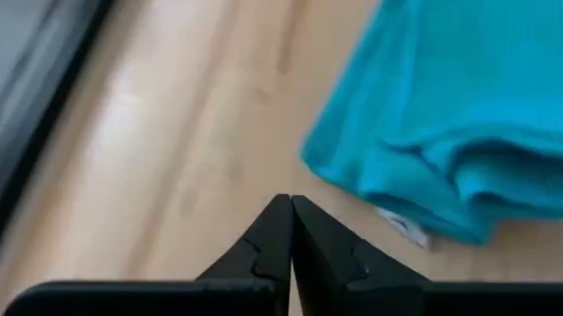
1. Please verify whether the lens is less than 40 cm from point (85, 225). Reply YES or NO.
YES
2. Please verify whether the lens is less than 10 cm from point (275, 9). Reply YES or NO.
NO
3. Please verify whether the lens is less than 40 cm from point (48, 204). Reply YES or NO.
YES
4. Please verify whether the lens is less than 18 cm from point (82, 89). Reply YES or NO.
NO
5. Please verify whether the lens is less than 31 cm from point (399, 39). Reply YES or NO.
YES
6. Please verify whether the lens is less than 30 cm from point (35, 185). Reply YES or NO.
YES
